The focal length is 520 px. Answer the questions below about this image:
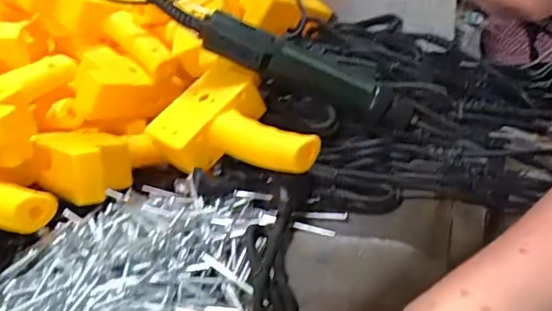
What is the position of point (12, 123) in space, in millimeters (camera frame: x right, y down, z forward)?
(-197, -23, 403)

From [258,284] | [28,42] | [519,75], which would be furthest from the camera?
[519,75]

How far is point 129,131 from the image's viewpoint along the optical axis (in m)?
0.536

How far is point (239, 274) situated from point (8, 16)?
0.430 m

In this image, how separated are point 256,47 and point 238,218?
161mm

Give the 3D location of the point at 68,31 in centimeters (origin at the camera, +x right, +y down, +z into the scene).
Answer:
(-22.2, -13.2, 58.2)

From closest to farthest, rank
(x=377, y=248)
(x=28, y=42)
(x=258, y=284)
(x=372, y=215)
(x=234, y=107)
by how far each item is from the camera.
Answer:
(x=258, y=284), (x=377, y=248), (x=372, y=215), (x=234, y=107), (x=28, y=42)

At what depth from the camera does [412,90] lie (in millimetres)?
534

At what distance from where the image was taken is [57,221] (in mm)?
409

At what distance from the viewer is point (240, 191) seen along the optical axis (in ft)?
1.510

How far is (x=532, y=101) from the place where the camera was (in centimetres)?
65.9

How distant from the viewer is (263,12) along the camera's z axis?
0.582 metres

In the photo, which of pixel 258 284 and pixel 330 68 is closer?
pixel 258 284

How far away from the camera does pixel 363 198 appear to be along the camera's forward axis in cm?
44.0

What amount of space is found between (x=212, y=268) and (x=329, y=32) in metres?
0.348

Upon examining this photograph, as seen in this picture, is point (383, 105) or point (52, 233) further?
point (383, 105)

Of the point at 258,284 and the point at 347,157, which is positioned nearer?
the point at 258,284

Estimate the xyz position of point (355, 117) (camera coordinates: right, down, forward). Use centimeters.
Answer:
(7.9, -3.7, 50.7)

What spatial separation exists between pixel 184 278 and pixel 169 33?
322 mm

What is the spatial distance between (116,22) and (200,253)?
0.319 metres

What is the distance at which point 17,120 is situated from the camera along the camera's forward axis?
1.342ft

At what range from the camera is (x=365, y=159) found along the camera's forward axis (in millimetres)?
462

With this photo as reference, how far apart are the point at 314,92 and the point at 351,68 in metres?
0.061
